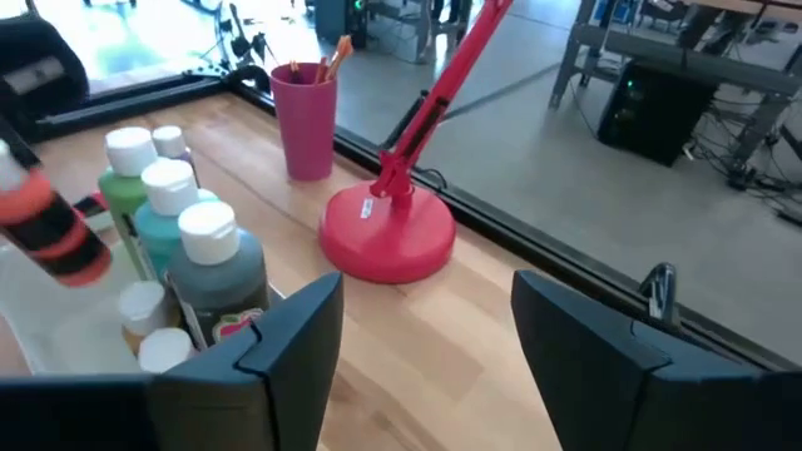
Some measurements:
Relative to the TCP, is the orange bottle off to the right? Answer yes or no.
no
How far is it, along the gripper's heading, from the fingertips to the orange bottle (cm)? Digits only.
11.1
